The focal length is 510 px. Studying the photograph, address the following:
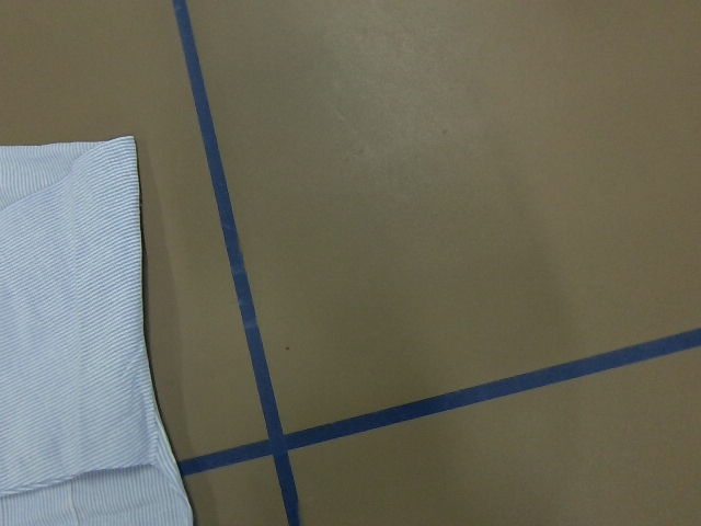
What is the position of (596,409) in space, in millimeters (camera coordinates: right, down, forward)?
(144, 87, 298)

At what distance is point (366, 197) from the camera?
1.093 ft

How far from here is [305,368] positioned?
0.326m

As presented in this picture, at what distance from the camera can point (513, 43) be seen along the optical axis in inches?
13.01

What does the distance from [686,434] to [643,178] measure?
0.499 feet

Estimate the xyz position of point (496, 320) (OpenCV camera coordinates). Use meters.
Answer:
(0.089, 0.036, 0.312)

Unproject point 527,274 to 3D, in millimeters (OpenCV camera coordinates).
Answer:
(108, 8, 312)

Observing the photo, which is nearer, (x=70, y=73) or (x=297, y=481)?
(x=297, y=481)

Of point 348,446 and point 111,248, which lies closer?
point 348,446

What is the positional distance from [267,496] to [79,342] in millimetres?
165

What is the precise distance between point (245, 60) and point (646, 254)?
0.957ft

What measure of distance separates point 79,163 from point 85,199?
0.027 meters

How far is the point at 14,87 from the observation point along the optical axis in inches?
15.09

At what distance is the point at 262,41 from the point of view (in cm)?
35.7

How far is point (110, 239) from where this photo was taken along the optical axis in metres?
0.345

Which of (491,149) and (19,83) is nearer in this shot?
(491,149)

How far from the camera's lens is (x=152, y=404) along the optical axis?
1.077 feet

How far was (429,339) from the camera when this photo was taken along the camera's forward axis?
31.7 centimetres

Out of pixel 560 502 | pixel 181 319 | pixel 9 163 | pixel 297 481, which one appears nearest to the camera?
pixel 560 502

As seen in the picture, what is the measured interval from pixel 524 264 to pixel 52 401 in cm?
32.7

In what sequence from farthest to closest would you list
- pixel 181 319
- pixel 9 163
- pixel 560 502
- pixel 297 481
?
pixel 9 163 → pixel 181 319 → pixel 297 481 → pixel 560 502

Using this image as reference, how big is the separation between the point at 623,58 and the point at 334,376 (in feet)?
0.892

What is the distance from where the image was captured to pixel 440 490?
0.306 metres
